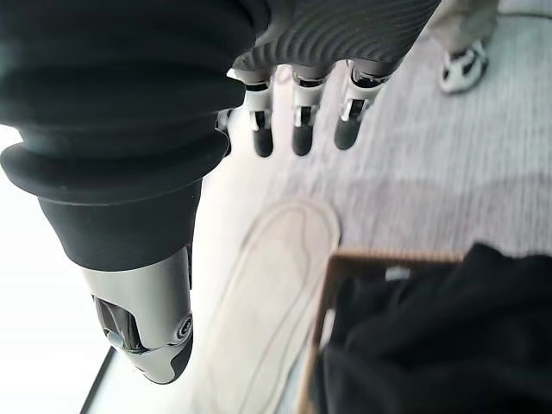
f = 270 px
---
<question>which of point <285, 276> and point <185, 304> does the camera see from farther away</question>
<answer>Point <285, 276>.</answer>
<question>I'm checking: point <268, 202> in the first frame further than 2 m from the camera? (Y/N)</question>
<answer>N.</answer>
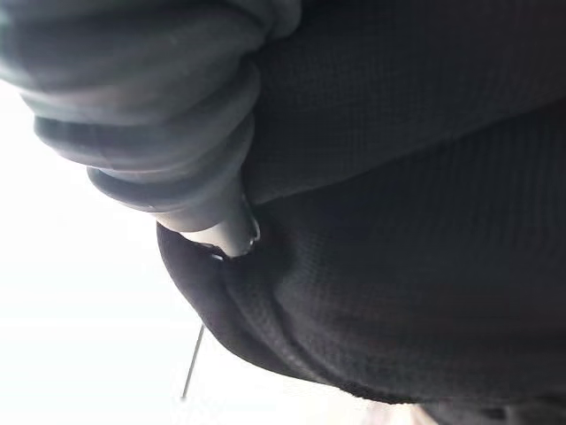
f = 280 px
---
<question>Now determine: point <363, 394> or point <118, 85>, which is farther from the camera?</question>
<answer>Point <363, 394>.</answer>
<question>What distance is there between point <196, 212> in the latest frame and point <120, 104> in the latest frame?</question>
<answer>0.03 m.</answer>
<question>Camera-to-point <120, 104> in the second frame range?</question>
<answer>0.05 m.</answer>
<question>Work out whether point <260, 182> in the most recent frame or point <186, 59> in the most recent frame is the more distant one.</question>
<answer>Point <260, 182> in the most recent frame.</answer>
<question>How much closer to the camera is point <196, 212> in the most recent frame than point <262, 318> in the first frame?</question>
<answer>0.77 m.</answer>
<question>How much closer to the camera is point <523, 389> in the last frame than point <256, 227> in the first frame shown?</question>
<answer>0.99 m.</answer>
